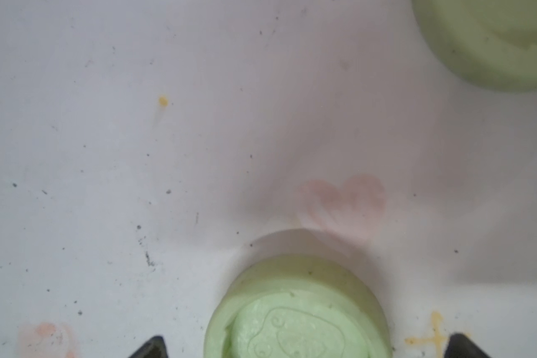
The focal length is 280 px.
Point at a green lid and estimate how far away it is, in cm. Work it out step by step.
Location: (297, 347)
Edges: (205, 340), (389, 340)
Apparent span = 389 - 205 = 184 px
True span ~ 7.7 cm
Depth = focal length * true span / apparent span = 280 * 7.7 / 184 = 11.7 cm
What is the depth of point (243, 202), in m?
0.124
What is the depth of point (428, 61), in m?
0.104
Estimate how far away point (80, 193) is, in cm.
13.5
